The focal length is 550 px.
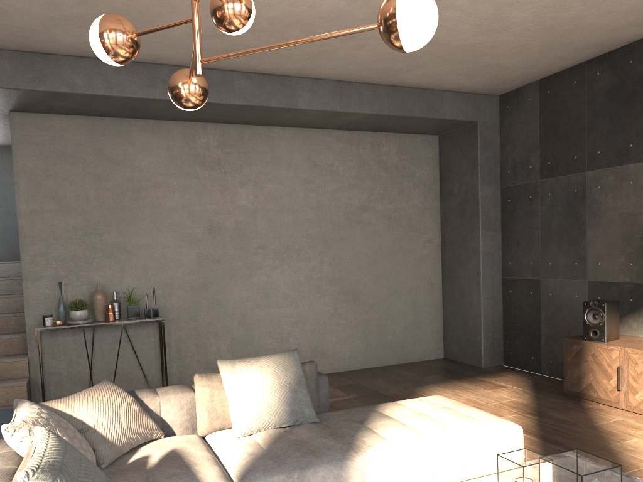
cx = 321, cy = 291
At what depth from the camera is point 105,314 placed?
5226 millimetres

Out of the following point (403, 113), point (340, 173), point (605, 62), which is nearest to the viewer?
point (605, 62)

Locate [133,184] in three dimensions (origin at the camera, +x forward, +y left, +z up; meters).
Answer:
(5.42, 1.84, 1.05)

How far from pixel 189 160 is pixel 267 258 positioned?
1.28m

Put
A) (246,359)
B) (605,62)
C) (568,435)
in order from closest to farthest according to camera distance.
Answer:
(246,359)
(568,435)
(605,62)

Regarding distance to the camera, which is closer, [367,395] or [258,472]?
[258,472]

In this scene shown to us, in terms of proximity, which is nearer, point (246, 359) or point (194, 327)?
point (246, 359)

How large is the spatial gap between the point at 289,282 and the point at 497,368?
253 cm

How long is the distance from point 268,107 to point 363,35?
4.03 ft

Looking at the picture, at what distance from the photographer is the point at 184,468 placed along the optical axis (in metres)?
2.68

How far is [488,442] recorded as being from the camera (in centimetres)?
313

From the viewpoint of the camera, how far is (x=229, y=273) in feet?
19.2

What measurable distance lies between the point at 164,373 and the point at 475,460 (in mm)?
3409

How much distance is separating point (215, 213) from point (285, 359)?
9.12 ft

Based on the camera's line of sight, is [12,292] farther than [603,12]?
Yes

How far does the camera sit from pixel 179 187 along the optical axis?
5592 mm

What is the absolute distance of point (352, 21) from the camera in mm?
4031

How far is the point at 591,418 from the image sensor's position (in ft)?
14.3

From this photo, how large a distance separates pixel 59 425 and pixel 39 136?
11.7 ft

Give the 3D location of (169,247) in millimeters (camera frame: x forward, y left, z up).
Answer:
(5585, 1534, 446)

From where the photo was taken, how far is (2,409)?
10.3 ft

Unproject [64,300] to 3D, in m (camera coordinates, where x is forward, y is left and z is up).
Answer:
(5.23, 2.42, -0.08)

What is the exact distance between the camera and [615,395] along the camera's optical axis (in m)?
4.46
